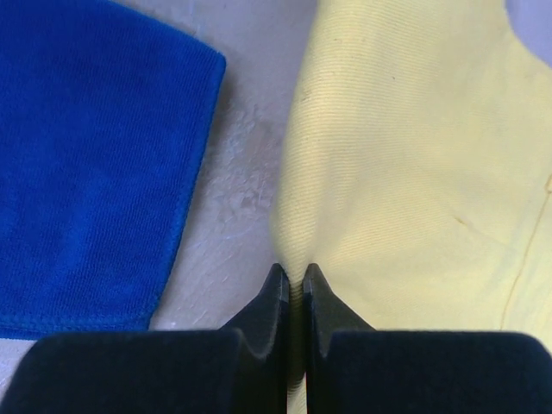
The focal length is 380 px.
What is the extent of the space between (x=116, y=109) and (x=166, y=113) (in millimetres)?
20

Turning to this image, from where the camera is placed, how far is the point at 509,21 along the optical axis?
0.22 meters

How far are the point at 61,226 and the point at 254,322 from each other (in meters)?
0.12

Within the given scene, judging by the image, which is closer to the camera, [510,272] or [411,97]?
[411,97]

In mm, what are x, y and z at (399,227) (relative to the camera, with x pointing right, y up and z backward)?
(67, -11, -199)

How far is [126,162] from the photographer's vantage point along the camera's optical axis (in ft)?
0.55

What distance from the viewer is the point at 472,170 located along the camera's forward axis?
0.22 meters

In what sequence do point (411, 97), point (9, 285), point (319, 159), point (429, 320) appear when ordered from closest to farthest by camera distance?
1. point (319, 159)
2. point (9, 285)
3. point (411, 97)
4. point (429, 320)

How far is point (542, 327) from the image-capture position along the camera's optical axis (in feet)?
0.89

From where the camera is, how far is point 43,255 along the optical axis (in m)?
0.16

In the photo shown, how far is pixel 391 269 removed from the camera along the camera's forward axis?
0.20 meters

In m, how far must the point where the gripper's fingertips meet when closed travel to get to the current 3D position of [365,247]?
0.06

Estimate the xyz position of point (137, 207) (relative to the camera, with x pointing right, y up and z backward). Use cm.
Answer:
(-6.1, 0.0, -17.0)

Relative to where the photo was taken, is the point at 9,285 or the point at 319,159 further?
the point at 9,285

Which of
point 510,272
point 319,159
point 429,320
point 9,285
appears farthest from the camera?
point 510,272

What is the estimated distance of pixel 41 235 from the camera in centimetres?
16.3

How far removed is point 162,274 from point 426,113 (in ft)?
0.53

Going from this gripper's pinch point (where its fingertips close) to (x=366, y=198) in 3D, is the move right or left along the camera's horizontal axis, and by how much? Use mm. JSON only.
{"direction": "right", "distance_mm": 38}

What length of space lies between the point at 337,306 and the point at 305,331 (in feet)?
0.06

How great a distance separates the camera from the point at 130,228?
0.17 meters

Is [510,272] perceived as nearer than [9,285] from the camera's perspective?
No

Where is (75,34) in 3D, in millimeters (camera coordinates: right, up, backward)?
(-80, 69, -156)

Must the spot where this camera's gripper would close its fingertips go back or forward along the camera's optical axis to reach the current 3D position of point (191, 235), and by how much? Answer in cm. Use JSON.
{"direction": "forward", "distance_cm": 4.7}

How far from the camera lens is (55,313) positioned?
0.553 ft

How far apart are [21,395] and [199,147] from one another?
0.15 metres

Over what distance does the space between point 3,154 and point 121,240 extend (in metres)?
0.06

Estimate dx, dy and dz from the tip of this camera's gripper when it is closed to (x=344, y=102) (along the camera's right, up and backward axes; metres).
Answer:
(0.020, 0.072, -0.009)
